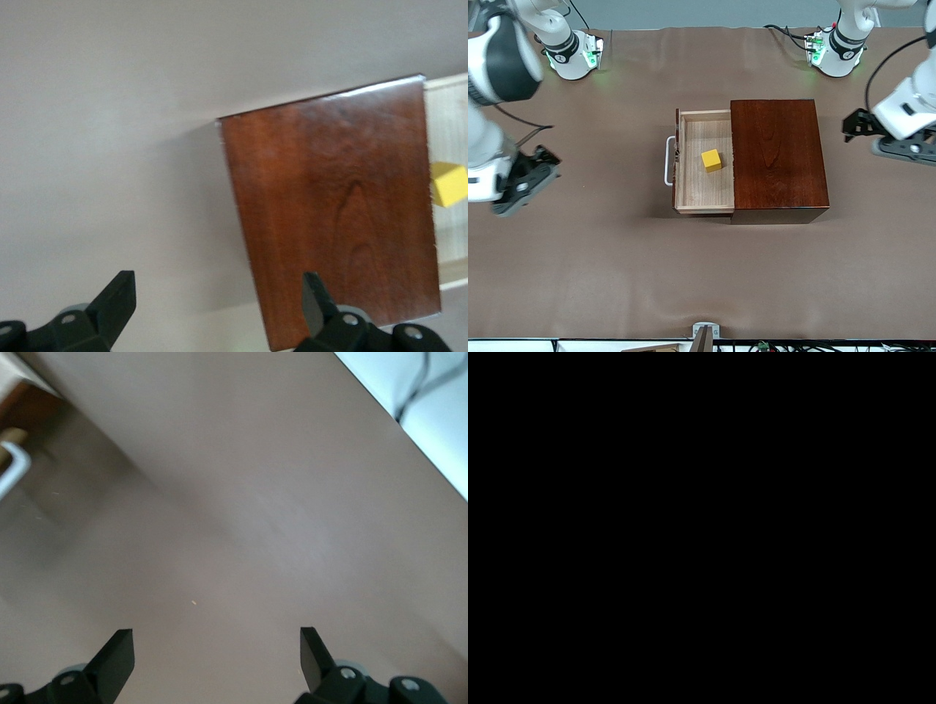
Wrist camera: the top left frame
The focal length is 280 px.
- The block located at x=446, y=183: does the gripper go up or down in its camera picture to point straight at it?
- Up
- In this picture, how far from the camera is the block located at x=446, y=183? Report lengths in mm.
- ~431 millimetres
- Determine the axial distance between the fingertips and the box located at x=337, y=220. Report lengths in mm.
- ~212 millimetres
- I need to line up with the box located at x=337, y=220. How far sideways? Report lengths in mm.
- 145 millimetres to the right
